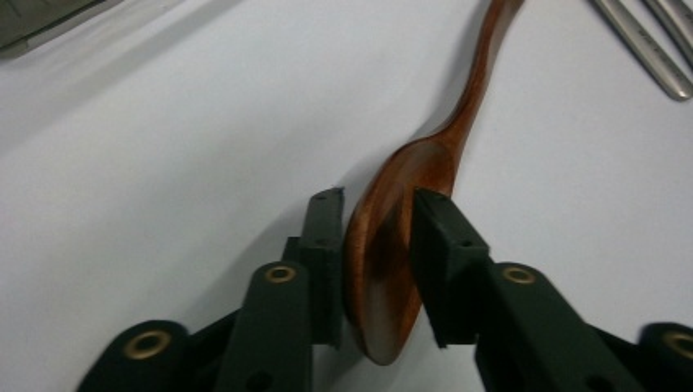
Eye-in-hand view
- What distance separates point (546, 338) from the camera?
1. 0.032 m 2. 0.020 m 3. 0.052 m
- 3
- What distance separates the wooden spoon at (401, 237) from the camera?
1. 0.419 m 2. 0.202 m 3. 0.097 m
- 3
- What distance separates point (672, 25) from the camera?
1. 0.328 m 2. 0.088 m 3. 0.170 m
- 3
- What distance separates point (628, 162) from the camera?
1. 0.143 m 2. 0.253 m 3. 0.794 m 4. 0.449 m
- 1
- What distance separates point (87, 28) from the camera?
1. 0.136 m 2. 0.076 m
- 1
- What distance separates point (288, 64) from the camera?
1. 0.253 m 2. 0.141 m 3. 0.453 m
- 2
